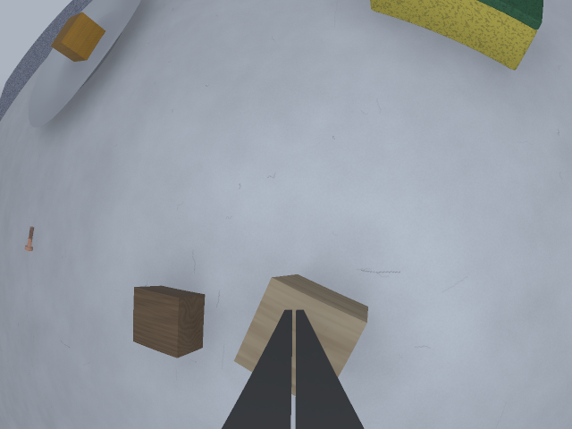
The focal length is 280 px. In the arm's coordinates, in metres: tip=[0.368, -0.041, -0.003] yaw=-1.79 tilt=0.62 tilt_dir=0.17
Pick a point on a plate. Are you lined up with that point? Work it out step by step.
Plate: at (72, 72)
Going straight down, the gripper lands at: (297, 314)
Offset right in the image ≈ -0.269 m
Offset up in the image ≈ 0.217 m
Image right, in the arm's axes = (cos(yaw), sin(yaw)) = (cos(-1.79), sin(-1.79)) = (-0.217, -0.976)
Image up, in the arm's axes = (-sin(yaw), cos(yaw)) = (0.976, -0.217)
Move = offset right × image right + offset up × image up = -0.269 × (-0.217, -0.976) + 0.217 × (0.976, -0.217) = (0.270, 0.215) m
New position = tip + move = (0.368, -0.041) + (0.270, 0.215) = (0.638, 0.174) m
Distance to move = √(0.270² + 0.215²) = 0.345 m
Lined up (within 0.02 m)? 0.345 ≥ 0.02, so no
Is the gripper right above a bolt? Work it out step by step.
Bolt: at (29, 240)
Going straight down, the gripper lands at: (297, 314)
Offset right in the image ≈ -0.276 m
Offset up in the image ≈ 0.026 m
Image right, in the arm's axes = (cos(yaw), sin(yaw)) = (cos(-1.79), sin(-1.79)) = (-0.217, -0.976)
Image up, in the arm's axes = (-sin(yaw), cos(yaw)) = (0.976, -0.217)
Move = offset right × image right + offset up × image up = -0.276 × (-0.217, -0.976) + 0.026 × (0.976, -0.217) = (0.085, 0.264) m
New position = tip + move = (0.368, -0.041) + (0.085, 0.264) = (0.453, 0.223) m
Distance to move = √(0.085² + 0.264²) = 0.277 m
Lined up (within 0.02 m)? 0.277 ≥ 0.02, so no
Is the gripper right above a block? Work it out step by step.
Block: at (168, 319)
Going straight down, the gripper lands at: (297, 314)
Offset right in the image ≈ -0.063 m
Offset up in the image ≈ -0.010 m
Image right, in the arm's axes = (cos(yaw), sin(yaw)) = (cos(-1.79), sin(-1.79)) = (-0.217, -0.976)
Image up, in the arm's axes = (-sin(yaw), cos(yaw)) = (0.976, -0.217)
Move = offset right × image right + offset up × image up = -0.063 × (-0.217, -0.976) + (-0.010) × (0.976, -0.217) = (0.004, 0.064) m
New position = tip + move = (0.368, -0.041) + (0.004, 0.064) = (0.372, 0.023) m
Distance to move = √(0.004² + 0.064²) = 0.064 m
Lined up (within 0.02 m)? 0.064 ≥ 0.02, so no
